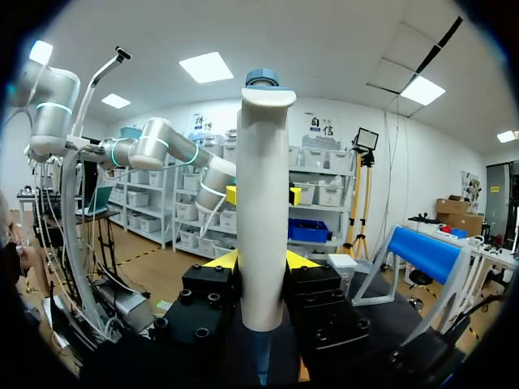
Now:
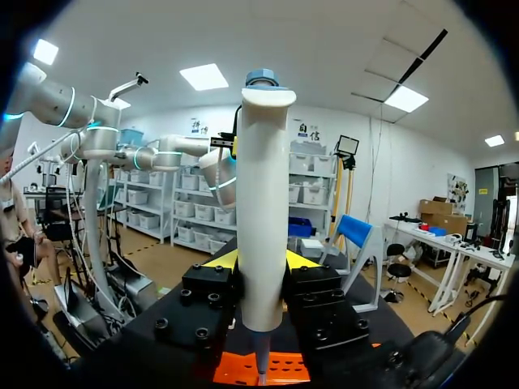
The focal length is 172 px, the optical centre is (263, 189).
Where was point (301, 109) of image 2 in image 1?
[312, 101]
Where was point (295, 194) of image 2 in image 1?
[310, 195]
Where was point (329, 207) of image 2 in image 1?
[346, 209]
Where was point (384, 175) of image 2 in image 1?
[401, 173]
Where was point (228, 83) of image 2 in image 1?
[233, 74]
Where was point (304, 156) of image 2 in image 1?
[319, 151]
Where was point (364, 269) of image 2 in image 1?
[381, 274]
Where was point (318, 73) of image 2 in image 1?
[331, 61]
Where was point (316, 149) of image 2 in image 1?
[330, 144]
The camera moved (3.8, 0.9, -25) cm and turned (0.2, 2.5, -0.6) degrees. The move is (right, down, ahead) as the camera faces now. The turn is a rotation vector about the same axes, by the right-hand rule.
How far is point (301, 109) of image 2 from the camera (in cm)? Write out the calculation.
Same point in image 1: (312, 101)
Lens distortion: too large to triangulate
Depth: about 271.1 cm
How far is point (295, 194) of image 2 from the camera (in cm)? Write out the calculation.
Same point in image 1: (310, 195)
Lens distortion: small
Corrected for the turn = (310, 195) rotated by (-0.2, -2.5, 0.6) degrees = (302, 196)
Shift in x = 302 - 295 = 7 px, too small to triangulate
Depth: about 210.0 cm
